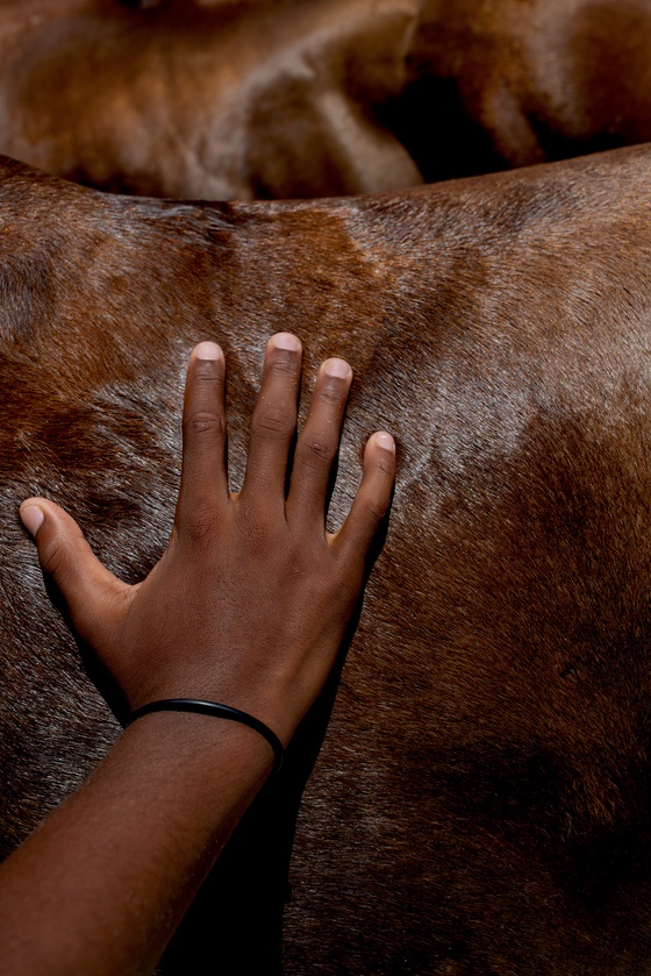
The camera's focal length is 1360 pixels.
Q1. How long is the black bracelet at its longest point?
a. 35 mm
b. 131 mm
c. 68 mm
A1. c. 68 mm

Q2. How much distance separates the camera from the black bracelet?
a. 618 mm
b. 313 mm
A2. a. 618 mm

